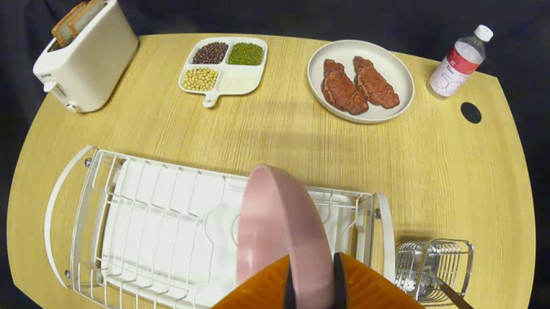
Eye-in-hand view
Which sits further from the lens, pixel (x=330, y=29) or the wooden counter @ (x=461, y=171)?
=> pixel (x=330, y=29)
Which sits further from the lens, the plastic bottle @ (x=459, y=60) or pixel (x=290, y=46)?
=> pixel (x=290, y=46)
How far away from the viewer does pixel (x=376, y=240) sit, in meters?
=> 0.323 m
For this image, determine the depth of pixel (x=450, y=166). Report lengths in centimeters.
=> 36.5 cm
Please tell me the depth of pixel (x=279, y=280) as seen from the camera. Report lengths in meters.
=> 0.111 m
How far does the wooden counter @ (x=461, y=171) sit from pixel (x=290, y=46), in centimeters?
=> 41.0 cm
